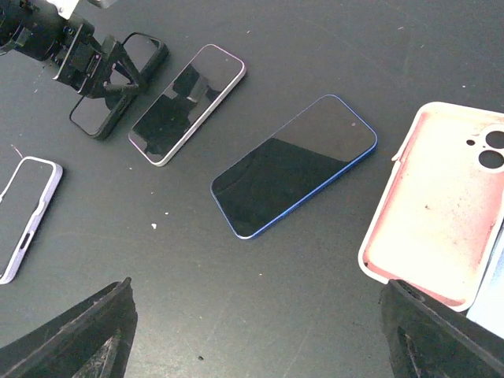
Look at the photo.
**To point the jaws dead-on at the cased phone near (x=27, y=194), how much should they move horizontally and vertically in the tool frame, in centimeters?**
28 centimeters left / 10 centimeters down

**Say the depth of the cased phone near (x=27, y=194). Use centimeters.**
37 centimeters

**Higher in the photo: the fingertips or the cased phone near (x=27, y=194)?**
the cased phone near (x=27, y=194)

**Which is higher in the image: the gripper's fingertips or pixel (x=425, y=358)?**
the gripper's fingertips

